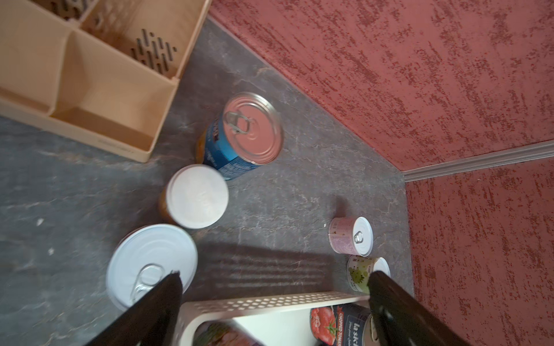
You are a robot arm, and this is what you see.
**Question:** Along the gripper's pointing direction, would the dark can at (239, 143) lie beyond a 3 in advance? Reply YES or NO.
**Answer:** YES

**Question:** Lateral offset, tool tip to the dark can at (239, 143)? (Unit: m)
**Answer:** left 0.040

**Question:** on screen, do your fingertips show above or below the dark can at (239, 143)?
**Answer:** below

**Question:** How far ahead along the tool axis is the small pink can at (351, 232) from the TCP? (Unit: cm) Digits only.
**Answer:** 24.0

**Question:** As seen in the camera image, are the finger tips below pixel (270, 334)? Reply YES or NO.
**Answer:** NO

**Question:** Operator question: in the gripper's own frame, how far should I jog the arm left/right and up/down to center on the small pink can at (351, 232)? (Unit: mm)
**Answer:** right 155, down 195

